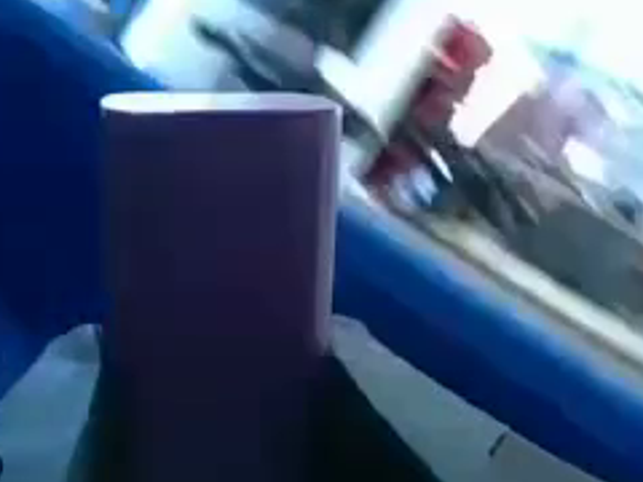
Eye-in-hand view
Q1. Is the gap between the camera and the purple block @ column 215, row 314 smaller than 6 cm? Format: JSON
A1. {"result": false}

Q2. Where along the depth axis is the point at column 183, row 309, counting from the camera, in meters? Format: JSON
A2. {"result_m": 0.088}

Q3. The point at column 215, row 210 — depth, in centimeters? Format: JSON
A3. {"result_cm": 8.7}

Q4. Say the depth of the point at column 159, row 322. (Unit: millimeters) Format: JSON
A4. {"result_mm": 88}

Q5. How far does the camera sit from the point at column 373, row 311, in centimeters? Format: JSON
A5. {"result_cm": 40.5}

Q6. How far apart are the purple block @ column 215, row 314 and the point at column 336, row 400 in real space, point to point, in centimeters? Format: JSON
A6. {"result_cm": 1.5}

